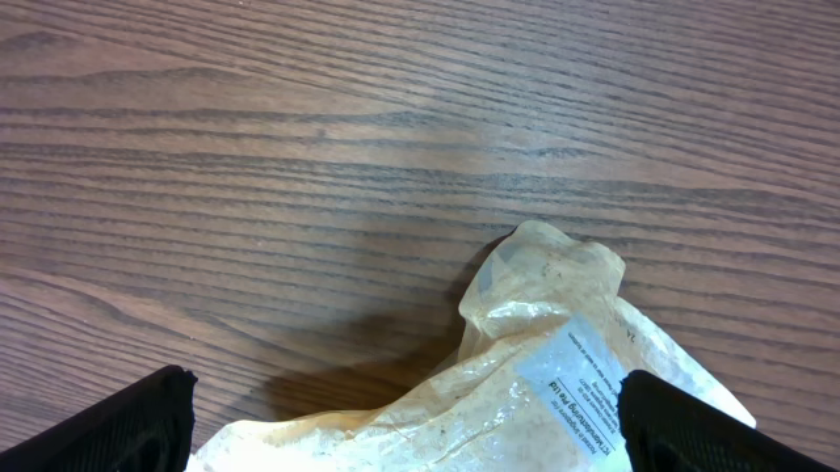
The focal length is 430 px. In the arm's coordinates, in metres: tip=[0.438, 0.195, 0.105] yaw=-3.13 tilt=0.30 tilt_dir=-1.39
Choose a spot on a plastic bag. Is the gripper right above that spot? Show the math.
Plastic bag: at (512, 412)
Spot straight below the gripper: (429, 277)
Gap right in the picture: about 0.032 m
Gap up in the picture: about -0.035 m
Picture right, in the arm's axes = (cos(yaw), sin(yaw)) = (cos(-3.13), sin(-3.13)) = (-1.000, -0.012)
Picture up, in the arm's axes = (-sin(yaw), cos(yaw)) = (0.012, -1.000)
Move = gap right * picture right + gap up * picture up = 0.032 * (-1.000, -0.012) + (-0.035) * (0.012, -1.000) = (-0.032, 0.035) m
New position = tip + move = (0.438, 0.195) + (-0.032, 0.035) = (0.406, 0.230) m
Length of the move = sqrt((-0.032)^2 + 0.035^2) = 0.047 m
Lined up (within 0.02 m)? 0.047 >= 0.02, so no
